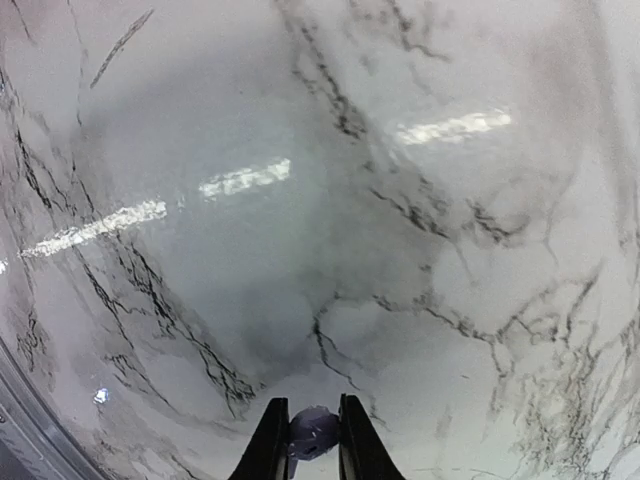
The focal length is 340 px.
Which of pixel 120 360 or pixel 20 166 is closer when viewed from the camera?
pixel 20 166

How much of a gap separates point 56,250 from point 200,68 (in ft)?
0.263

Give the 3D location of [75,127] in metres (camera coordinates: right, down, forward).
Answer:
(-0.072, -0.034, 0.084)

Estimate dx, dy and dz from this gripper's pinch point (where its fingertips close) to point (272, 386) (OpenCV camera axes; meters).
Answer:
(-0.014, -0.001, 0.017)

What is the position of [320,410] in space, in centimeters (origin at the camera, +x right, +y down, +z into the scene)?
(0.2, 4.5, 8.2)

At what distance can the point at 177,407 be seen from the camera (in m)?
0.118

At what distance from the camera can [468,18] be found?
0.071 meters

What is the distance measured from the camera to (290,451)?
7.2 centimetres

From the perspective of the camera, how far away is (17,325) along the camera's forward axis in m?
0.113

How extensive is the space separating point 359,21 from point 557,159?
0.067 meters

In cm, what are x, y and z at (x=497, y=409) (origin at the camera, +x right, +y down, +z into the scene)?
(7.4, 6.8, 11.2)

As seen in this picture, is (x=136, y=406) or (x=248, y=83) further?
(x=136, y=406)

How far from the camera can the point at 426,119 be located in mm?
80

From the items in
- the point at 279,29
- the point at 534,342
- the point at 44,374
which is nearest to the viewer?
the point at 279,29

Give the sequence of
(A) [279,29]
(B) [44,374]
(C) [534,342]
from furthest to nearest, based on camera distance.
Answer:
(B) [44,374], (C) [534,342], (A) [279,29]

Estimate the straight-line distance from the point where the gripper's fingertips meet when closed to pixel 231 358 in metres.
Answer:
0.033

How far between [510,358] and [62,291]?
164mm

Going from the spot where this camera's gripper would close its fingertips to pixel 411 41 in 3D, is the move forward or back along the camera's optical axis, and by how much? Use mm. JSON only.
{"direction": "back", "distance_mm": 20}

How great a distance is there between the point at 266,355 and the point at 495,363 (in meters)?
0.079

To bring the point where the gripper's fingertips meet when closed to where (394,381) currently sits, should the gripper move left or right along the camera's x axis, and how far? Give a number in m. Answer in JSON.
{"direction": "right", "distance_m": 0.027}

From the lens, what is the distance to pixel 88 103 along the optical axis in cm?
8.2

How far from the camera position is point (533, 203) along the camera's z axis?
0.280 ft

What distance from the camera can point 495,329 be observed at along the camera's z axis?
9.9cm

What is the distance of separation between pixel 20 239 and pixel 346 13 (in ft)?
0.438

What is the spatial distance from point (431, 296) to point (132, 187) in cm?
9.3

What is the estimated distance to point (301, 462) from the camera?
62 mm
